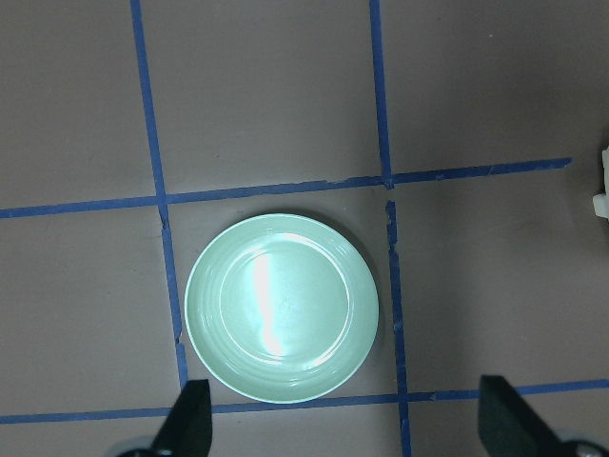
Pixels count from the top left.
Point (136,412) from point (339,150), distance (cm)?
Answer:
37.5
Guess how far point (336,173) is from the lens. (Unit: cm)
Answer:
46.4
Camera distance of point (339,150) (cm)?
Answer:
46.1
What's the depth to point (136,412) (cm)?
Answer:
50.6
